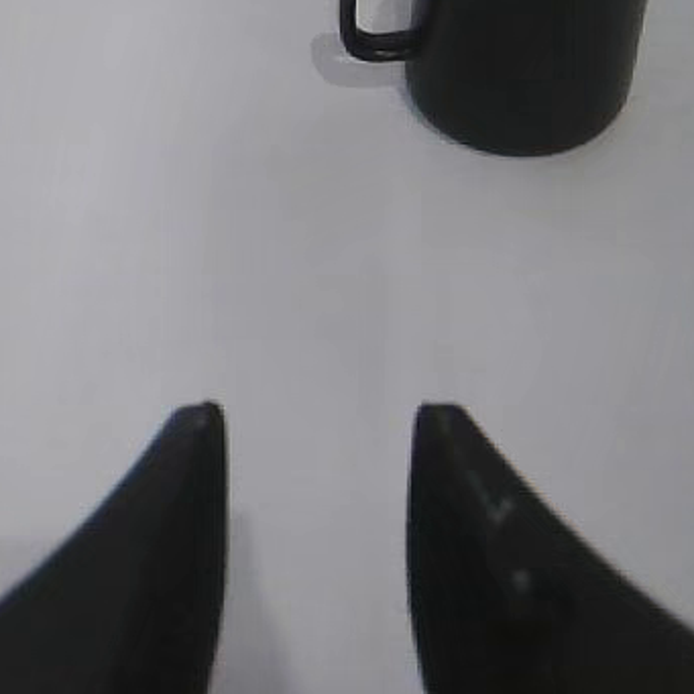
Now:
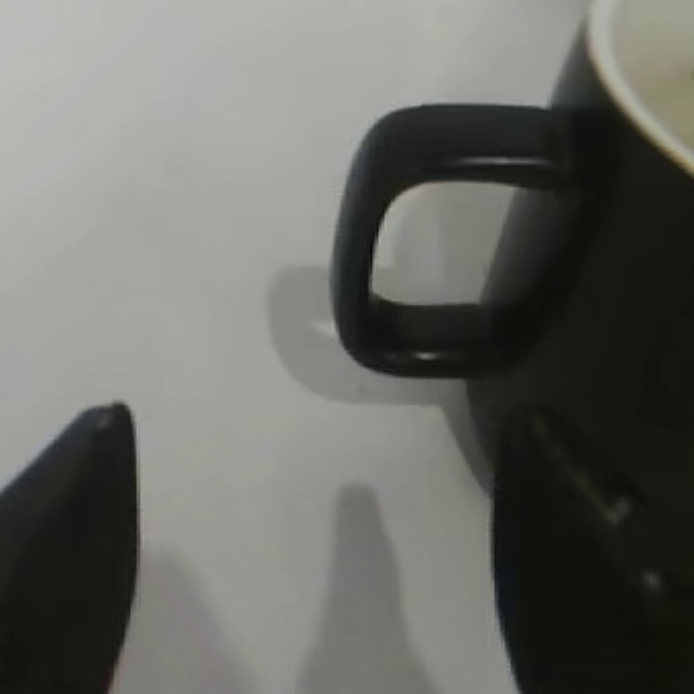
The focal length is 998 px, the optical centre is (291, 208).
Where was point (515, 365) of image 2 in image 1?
[419, 51]
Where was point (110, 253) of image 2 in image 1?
[228, 36]
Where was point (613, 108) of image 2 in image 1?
out of view
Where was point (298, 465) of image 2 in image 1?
[329, 113]
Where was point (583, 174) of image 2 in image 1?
out of view
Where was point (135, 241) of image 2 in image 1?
[239, 30]
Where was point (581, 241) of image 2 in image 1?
out of view
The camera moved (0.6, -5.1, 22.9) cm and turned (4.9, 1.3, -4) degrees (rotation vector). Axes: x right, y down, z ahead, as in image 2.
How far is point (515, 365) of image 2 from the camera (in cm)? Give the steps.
Same point in image 1: (419, 51)
Lens distortion: small
Without the rotation = (419, 51) rotated by (-4.9, -1.3, 4) degrees = (403, 146)
Disparity in y = 146 - 365 = -219 px
Pixels from centre = 146 - 208 = -62 px
Depth = (focal length * move down - pixels from centre * move ahead) / disparity = (998 * (-5.1) - (-62) * 22.9) / (-219) = (-5089.8 - (-1419.8)) / (-219) = -3670 / (-219) = 16.8 cm
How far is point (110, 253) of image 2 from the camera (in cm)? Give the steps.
Same point in image 1: (228, 36)
Lens distortion: small
Without the rotation = (228, 36) rotated by (-4.9, -1.3, 4) degrees = (215, 118)
Disparity in y = 118 - 253 = -135 px
Pixels from centre = 118 - 208 = -90 px
Depth = (focal length * move down - pixels from centre * move ahead) / disparity = (998 * (-5.1) - (-90) * 22.9) / (-135) = (-5089.8 - (-2061)) / (-135) = -3028.8 / (-135) = 22.4 cm
